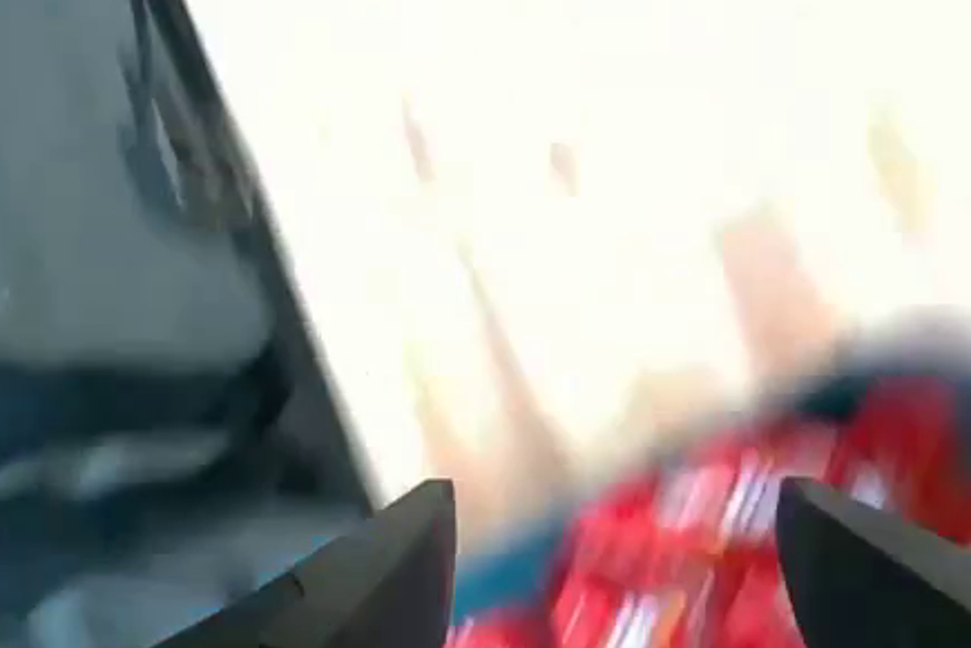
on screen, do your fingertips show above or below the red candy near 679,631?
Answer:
above
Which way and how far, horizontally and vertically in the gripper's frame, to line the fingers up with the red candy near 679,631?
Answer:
34 millimetres right, 124 millimetres down
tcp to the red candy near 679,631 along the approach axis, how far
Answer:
about 123 millimetres
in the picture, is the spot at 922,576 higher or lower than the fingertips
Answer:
lower
